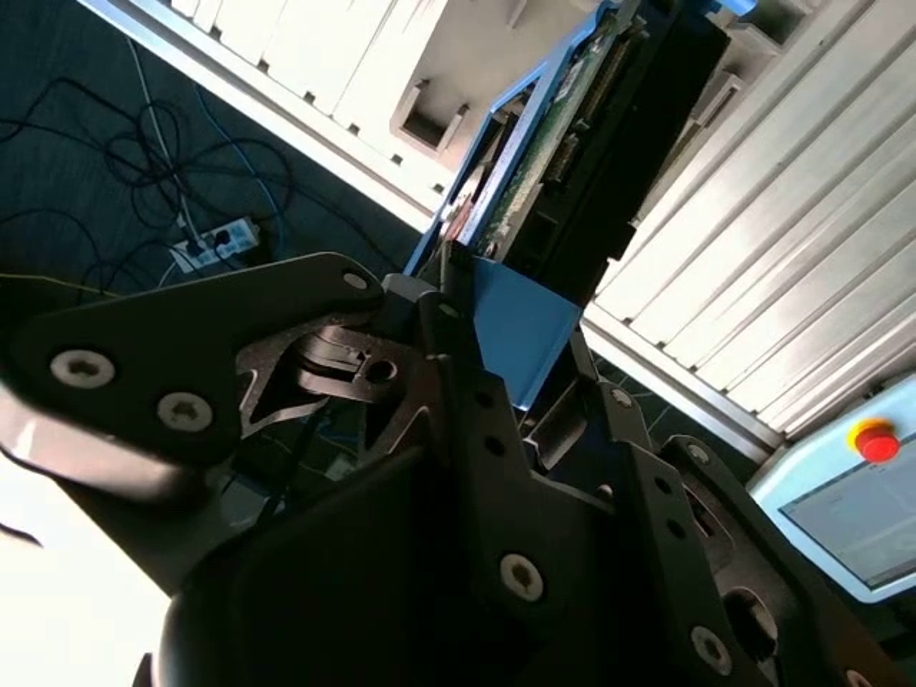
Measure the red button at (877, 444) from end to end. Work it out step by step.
Actual size ≈ 2.9 cm
Endpoints: (867, 428), (887, 459)
Size in pixels = √((887 - 867)² + (459 - 428)²) = 37 px
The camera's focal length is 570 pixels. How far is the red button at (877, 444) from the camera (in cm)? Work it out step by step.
Distance = focal length · actual size / size in pixels = 570 · 2.9 / 37 = 44.7 cm
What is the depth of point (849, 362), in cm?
49.3
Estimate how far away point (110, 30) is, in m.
1.179
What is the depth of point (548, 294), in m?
0.130
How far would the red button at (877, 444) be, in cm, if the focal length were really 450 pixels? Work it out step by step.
Distance = focal length · actual size / size in pixels = 450 · 2.9 / 37 = 35.3 cm
